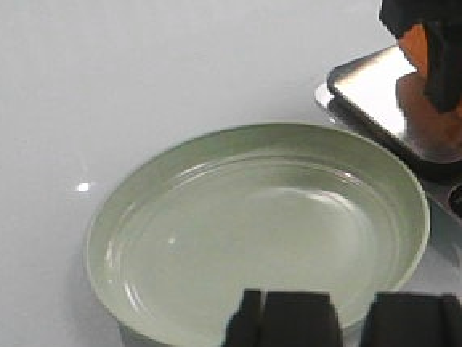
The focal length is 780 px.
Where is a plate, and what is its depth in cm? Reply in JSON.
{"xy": [254, 206], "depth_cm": 49.8}
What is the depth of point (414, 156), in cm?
48.5
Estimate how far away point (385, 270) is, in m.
0.442
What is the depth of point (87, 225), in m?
0.503
